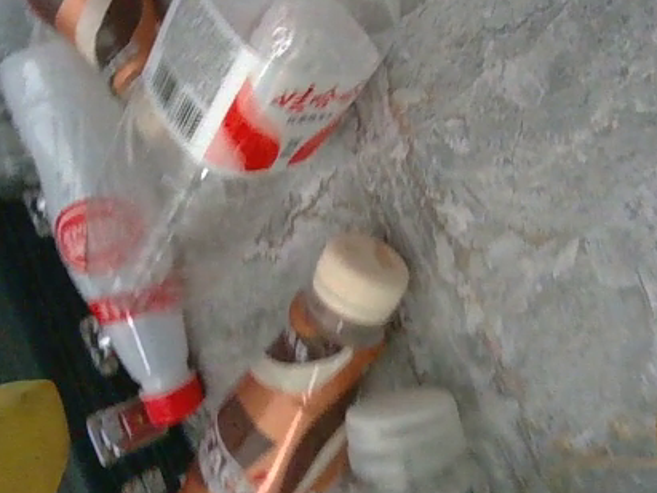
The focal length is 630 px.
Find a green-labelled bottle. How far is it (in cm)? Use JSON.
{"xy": [411, 484], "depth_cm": 20.1}
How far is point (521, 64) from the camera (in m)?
0.189
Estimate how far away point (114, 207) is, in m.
0.308
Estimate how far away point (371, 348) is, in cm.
22.2
